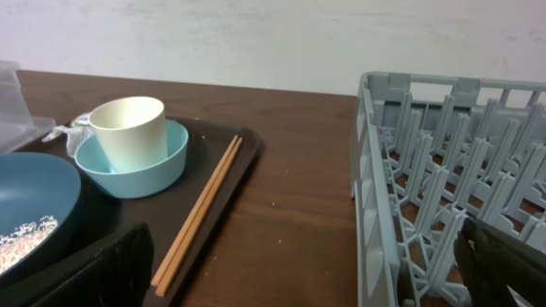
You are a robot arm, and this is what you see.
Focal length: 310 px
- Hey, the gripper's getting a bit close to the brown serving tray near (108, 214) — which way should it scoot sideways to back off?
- right
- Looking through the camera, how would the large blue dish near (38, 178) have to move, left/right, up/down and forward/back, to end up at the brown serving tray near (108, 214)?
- 3.0 inches to the right, 1.5 inches down, 0.1 inches back
